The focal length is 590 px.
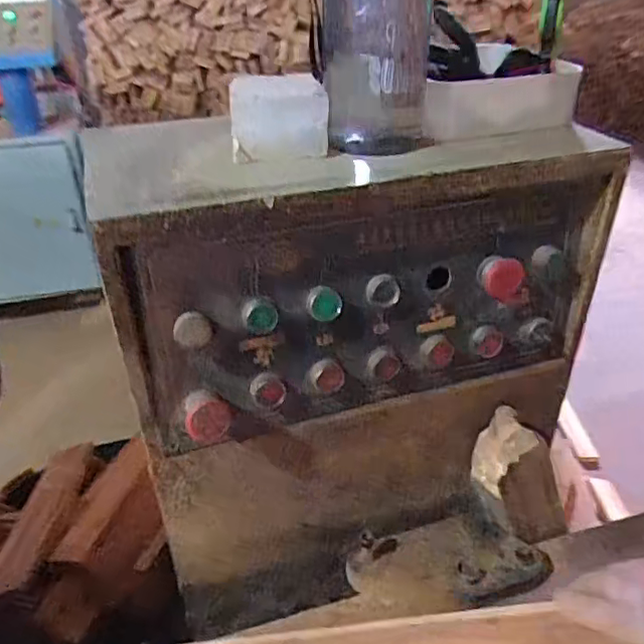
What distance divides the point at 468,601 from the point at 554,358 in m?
0.260

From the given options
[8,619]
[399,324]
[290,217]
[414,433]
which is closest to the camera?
[290,217]

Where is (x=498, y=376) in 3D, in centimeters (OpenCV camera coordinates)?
(18.3, 5.7, 61.6)

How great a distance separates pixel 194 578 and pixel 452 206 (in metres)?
0.454

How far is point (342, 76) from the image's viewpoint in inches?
25.03

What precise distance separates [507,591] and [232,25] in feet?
6.621

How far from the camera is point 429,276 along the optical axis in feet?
1.760

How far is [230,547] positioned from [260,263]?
1.055 feet

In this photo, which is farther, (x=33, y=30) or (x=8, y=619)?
(x=33, y=30)

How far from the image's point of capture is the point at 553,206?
525 millimetres

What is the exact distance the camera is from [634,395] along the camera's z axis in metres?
2.191

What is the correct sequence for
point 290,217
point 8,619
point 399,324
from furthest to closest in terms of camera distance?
point 8,619 → point 399,324 → point 290,217

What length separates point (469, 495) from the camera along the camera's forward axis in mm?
686

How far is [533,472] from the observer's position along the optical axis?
58.1cm

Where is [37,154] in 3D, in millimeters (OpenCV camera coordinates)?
(-1241, -731, 2589)

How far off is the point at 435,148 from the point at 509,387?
0.268 m

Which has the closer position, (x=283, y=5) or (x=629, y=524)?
(x=629, y=524)

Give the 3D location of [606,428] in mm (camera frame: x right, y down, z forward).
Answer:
(983, 367, 2051)

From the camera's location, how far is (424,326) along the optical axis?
556 millimetres

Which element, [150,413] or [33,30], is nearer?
[150,413]

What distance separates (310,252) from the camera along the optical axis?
1.554 feet

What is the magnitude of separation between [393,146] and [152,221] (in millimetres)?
228

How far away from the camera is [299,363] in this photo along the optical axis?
0.520m
